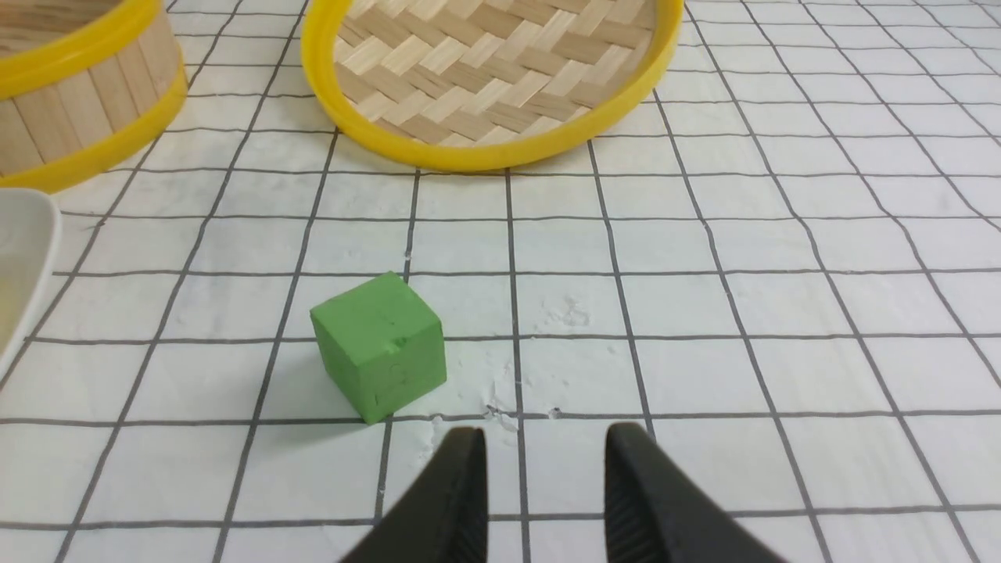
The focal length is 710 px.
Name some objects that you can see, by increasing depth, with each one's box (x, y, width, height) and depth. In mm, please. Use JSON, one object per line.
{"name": "green cube", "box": [310, 273, 136, 152], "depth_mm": 241}
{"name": "white bowl", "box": [0, 188, 61, 190], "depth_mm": 305}
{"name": "wooden steamer basket", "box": [0, 0, 187, 192], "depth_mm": 346}
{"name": "wooden steamer basket", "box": [303, 0, 380, 171], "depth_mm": 408}

